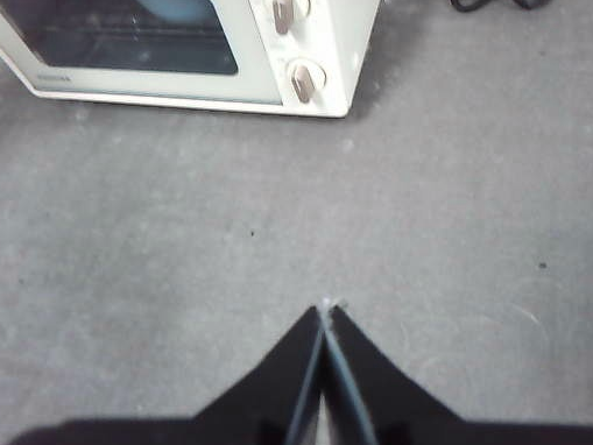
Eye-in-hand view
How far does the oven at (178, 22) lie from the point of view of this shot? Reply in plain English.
The oven at (178, 22) sits about 0.452 m away.

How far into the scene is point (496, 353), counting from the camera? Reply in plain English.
Roughly 0.382 m.

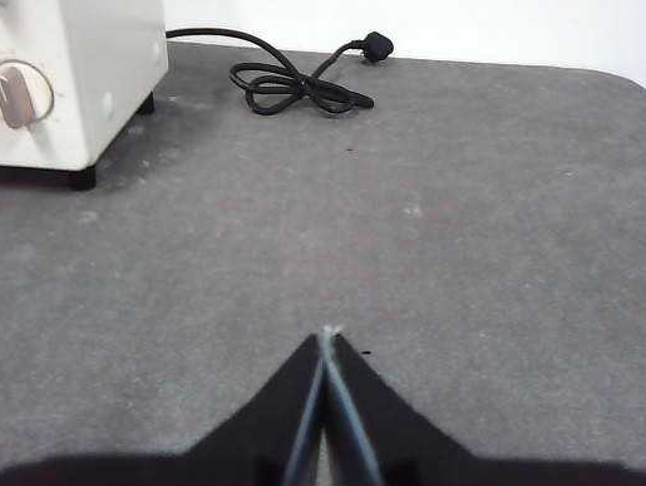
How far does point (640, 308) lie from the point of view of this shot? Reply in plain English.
Point (640, 308) sits about 0.334 m away.

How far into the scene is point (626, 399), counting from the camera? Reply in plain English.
Roughly 0.276 m.

